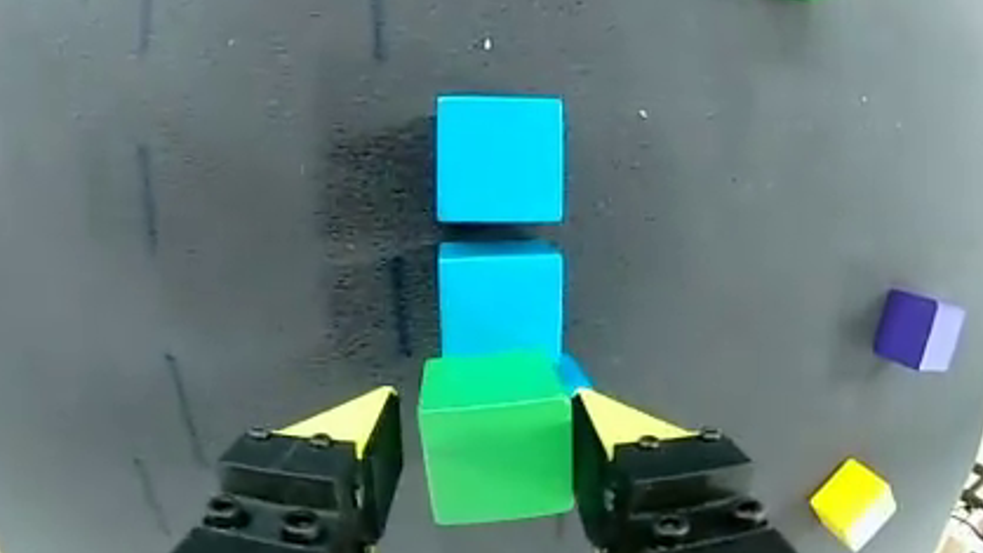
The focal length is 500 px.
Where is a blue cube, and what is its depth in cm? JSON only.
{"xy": [499, 144], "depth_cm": 11.6}
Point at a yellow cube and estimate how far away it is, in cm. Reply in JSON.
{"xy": [854, 502], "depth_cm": 14.5}
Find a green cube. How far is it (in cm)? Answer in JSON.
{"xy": [495, 410], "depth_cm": 8.8}
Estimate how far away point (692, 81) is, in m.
0.149
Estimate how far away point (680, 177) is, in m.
0.151
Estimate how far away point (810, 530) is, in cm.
17.0
